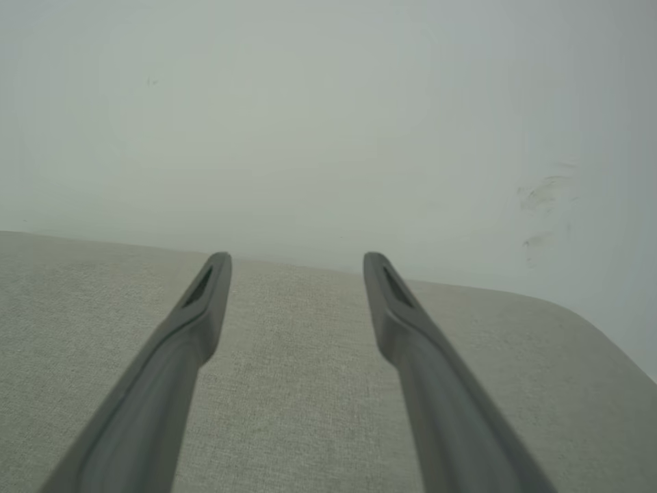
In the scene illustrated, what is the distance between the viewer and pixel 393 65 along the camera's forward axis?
557 millimetres

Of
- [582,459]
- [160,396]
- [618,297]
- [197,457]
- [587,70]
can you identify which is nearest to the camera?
[160,396]

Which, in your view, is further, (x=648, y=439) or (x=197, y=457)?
(x=648, y=439)

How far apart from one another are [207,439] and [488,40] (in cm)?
65.1

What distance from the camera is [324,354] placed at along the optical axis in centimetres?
32.0

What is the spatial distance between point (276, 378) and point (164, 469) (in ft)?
0.784

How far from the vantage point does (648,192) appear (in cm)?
61.2

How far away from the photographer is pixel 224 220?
676 mm

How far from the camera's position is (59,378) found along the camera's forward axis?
0.819 feet

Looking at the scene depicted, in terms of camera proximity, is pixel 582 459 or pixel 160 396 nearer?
pixel 160 396

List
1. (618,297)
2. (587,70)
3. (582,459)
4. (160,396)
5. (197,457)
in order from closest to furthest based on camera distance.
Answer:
(160,396)
(197,457)
(582,459)
(587,70)
(618,297)

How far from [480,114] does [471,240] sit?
228mm

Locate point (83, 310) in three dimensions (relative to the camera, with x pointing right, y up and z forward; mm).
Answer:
(-260, -69, 328)

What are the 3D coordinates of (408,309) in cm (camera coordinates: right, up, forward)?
(2.0, -1.6, 8.5)

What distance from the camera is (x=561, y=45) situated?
0.536m

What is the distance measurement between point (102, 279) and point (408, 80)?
553 millimetres

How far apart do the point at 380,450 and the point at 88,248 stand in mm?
502

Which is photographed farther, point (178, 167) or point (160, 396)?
point (178, 167)

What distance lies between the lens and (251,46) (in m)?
0.554

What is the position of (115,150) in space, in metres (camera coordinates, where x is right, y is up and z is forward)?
(-0.433, 0.196, 0.632)

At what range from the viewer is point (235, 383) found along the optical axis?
0.273 meters

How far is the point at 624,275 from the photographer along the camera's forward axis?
67.2 cm

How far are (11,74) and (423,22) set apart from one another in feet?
2.587
